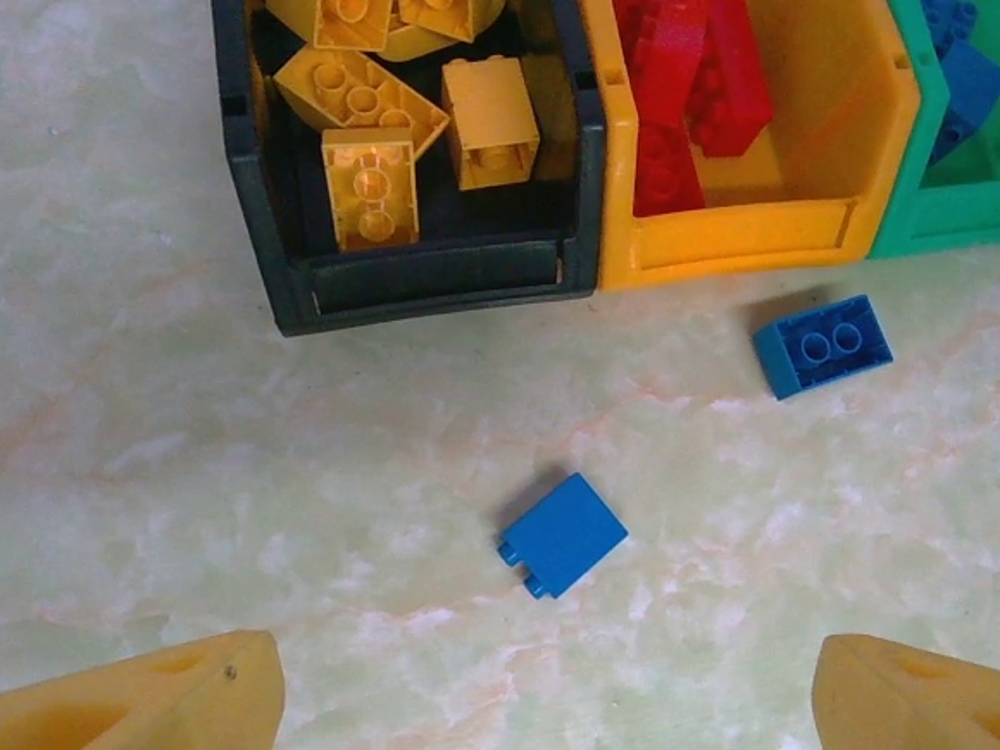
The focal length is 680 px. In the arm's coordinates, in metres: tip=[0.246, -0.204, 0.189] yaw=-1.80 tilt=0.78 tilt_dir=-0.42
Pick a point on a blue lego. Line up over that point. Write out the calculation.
Blue lego: at (568, 530)
Where the gripper would land: (465, 598)
Gap right in the image ≈ 0.037 m
Gap up in the image ≈ 0.026 m
Image right, in the arm's axes = (cos(yaw), sin(yaw)) = (cos(-1.80), sin(-1.80)) = (-0.227, -0.974)
Image up, in the arm's axes = (-sin(yaw), cos(yaw)) = (0.974, -0.227)
Move = gap right · image right + gap up · image up = 0.037 · (-0.227, -0.974) + 0.026 · (0.974, -0.227) = (0.017, -0.042) m
Goal = tip + move = (0.246, -0.204) + (0.017, -0.042) = (0.263, -0.246) m
Distance to move = √(0.017² + (-0.042)²) = 0.045 m
Lined up to begin with (within 0.02 m)? 0.045 ≥ 0.02, so no
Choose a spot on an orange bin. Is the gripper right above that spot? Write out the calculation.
Orange bin: at (812, 162)
Where the gripper would land: (465, 598)
Gap right in the image ≈ 0.143 m
Gap up in the image ≈ 0.187 m
Image right, in the arm's axes = (cos(yaw), sin(yaw)) = (cos(-1.80), sin(-1.80)) = (-0.227, -0.974)
Image up, in the arm's axes = (-sin(yaw), cos(yaw)) = (0.974, -0.227)
Move = gap right · image right + gap up · image up = 0.143 · (-0.227, -0.974) + 0.187 · (0.974, -0.227) = (0.150, -0.182) m
Goal = tip + move = (0.246, -0.204) + (0.150, -0.182) = (0.396, -0.386) m
Distance to move = √(0.150² + (-0.182)²) = 0.236 m
Lined up (within 0.02 m)? 0.236 ≥ 0.02, so no
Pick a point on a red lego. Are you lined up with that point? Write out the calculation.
Red lego: at (730, 111)
Where the gripper would land: (465, 598)
Gap right in the image ≈ 0.101 m
Gap up in the image ≈ 0.201 m
Image right, in the arm's axes = (cos(yaw), sin(yaw)) = (cos(-1.80), sin(-1.80)) = (-0.227, -0.974)
Image up, in the arm's axes = (-sin(yaw), cos(yaw)) = (0.974, -0.227)
Move = gap right · image right + gap up · image up = 0.101 · (-0.227, -0.974) + 0.201 · (0.974, -0.227) = (0.173, -0.144) m
Goal = tip + move = (0.246, -0.204) + (0.173, -0.144) = (0.419, -0.348) m
Distance to move = √(0.173² + (-0.144)²) = 0.225 m
Lined up (within 0.02 m)? 0.225 ≥ 0.02, so no
